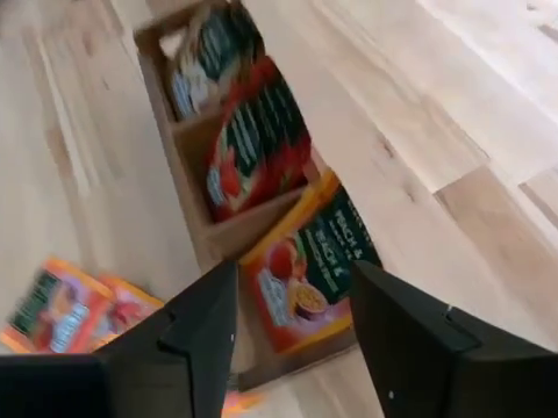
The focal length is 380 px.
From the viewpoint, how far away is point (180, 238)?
26.0cm

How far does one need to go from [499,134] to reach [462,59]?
0.066 m

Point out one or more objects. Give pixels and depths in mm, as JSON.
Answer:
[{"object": "orange sachet", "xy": [306, 276], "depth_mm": 191}]

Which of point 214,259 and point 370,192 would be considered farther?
point 370,192

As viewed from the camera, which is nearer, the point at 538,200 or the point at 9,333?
the point at 538,200

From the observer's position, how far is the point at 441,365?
63 millimetres

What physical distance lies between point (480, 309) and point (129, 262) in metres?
0.222

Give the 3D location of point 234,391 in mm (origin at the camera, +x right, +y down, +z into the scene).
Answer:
(-26, 104, 212)

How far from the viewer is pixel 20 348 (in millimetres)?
246

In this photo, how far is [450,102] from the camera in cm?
26.2

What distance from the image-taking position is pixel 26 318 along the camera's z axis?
0.254 metres

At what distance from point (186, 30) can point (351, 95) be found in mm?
126

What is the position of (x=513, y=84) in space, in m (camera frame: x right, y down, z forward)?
(0.158, -0.084, 0.258)

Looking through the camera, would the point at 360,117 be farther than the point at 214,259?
Yes

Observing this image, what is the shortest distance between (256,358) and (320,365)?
0.036 m

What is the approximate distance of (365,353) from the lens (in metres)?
0.094

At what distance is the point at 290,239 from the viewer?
0.202 metres

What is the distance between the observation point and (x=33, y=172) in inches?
12.27
